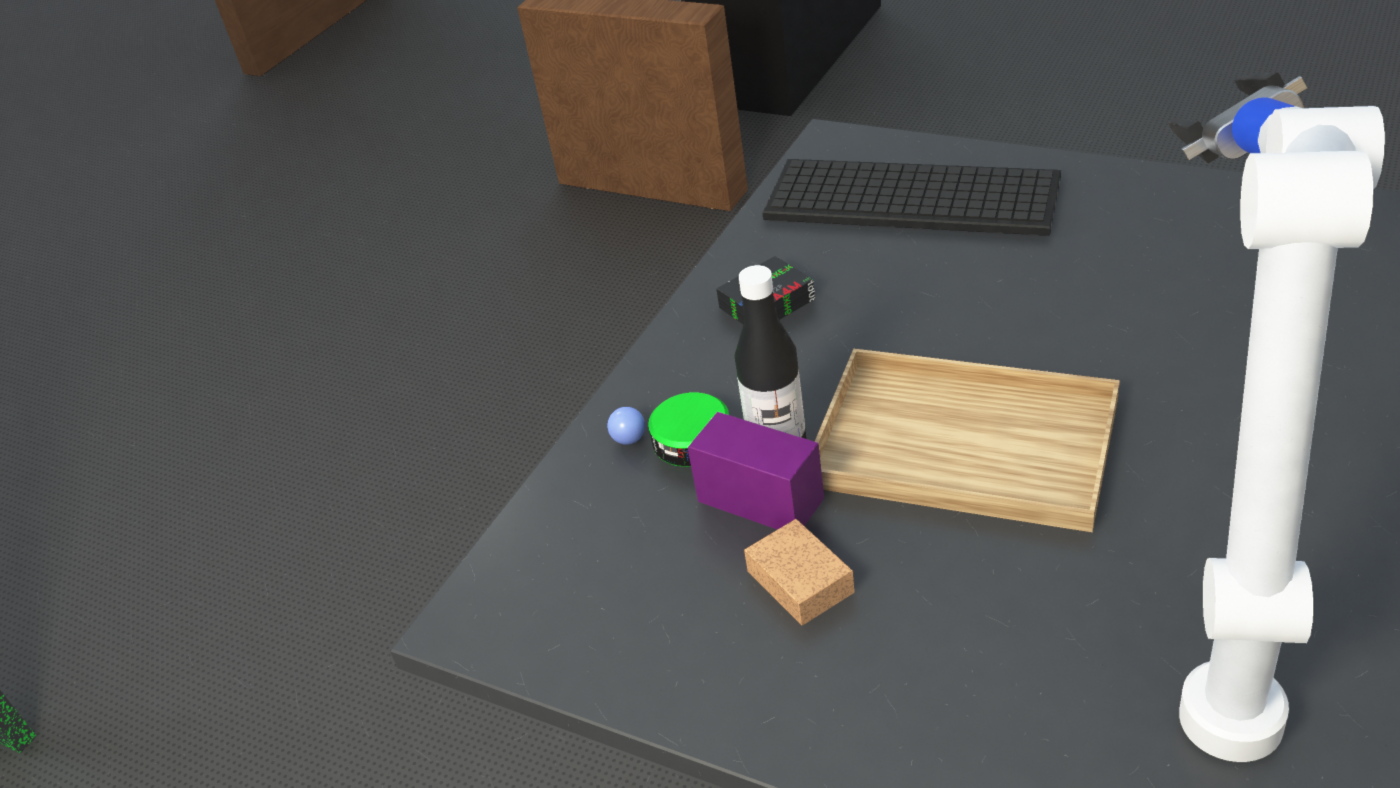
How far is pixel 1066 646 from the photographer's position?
3.724ft

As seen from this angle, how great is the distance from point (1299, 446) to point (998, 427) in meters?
0.476

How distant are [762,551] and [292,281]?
7.434 ft

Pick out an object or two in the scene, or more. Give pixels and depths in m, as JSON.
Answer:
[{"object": "box", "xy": [799, 571], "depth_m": 1.198}, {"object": "can", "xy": [681, 424], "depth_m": 1.367}]

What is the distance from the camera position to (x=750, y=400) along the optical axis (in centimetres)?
128.1

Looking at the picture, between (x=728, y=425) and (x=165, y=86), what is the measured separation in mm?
3468

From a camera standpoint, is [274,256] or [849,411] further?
[274,256]

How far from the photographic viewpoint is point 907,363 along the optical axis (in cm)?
142.0

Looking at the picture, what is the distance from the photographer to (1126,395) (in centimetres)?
136.0

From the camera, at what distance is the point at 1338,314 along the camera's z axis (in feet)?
4.628

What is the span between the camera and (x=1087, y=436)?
4.327 ft

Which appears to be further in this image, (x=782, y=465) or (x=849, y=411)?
(x=849, y=411)

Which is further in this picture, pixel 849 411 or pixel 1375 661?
pixel 849 411

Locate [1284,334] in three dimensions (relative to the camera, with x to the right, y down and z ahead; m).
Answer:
(0.374, -0.038, 0.844)

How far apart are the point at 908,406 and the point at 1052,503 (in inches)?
7.77

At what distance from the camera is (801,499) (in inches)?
49.54

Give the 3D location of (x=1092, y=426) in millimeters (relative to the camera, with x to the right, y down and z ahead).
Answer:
(395, 33, 1329)

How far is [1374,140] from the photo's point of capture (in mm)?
897
